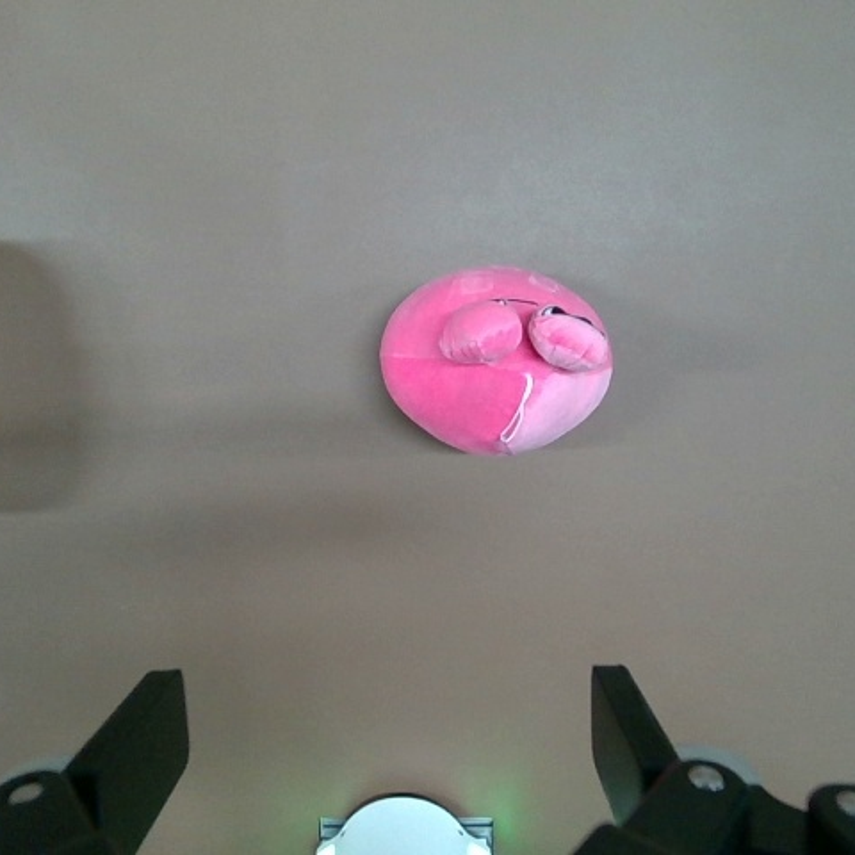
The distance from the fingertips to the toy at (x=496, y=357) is 0.320 meters.
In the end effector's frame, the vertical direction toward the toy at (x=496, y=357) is up.
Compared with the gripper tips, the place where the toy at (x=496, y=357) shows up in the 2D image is higher.
